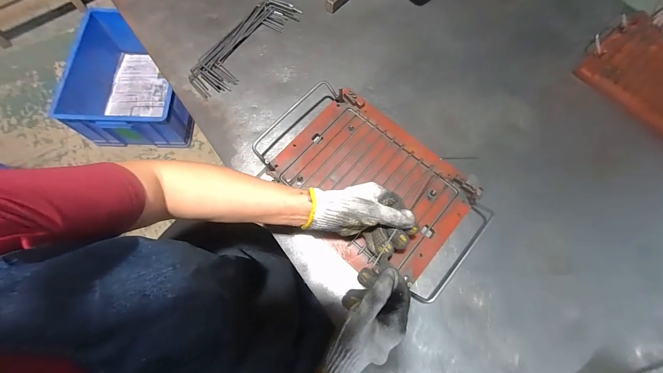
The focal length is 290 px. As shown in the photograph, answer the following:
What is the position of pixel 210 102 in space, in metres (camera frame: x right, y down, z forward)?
(-0.229, -0.158, 0.548)

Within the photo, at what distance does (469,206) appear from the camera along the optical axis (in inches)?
19.03

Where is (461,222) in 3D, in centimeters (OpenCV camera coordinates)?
(21.7, 6.0, 48.6)

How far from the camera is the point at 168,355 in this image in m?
0.22

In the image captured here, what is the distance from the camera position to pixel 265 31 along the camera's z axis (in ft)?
1.96

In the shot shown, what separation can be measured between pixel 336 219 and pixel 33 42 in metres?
1.86

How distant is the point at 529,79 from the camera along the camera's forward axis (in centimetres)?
58.0

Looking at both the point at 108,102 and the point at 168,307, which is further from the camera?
the point at 108,102

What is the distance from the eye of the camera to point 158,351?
218 millimetres

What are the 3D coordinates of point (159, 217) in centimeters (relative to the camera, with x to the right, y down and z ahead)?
(-21.2, 3.8, 36.0)

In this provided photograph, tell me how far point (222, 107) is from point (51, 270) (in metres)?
0.41

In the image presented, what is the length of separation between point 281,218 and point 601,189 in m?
0.55

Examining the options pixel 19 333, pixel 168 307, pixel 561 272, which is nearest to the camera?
pixel 19 333

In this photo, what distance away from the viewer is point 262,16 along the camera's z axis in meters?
0.61

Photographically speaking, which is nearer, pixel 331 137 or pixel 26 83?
pixel 331 137

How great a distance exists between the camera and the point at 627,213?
490 millimetres

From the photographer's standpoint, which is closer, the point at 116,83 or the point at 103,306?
the point at 103,306

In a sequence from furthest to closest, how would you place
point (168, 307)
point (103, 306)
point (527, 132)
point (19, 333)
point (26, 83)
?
point (26, 83) → point (527, 132) → point (168, 307) → point (103, 306) → point (19, 333)

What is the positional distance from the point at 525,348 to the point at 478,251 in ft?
0.48

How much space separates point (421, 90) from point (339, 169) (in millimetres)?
229

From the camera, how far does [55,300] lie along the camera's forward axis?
186 millimetres

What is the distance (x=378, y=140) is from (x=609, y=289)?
41.9 centimetres

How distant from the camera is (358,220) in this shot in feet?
1.21
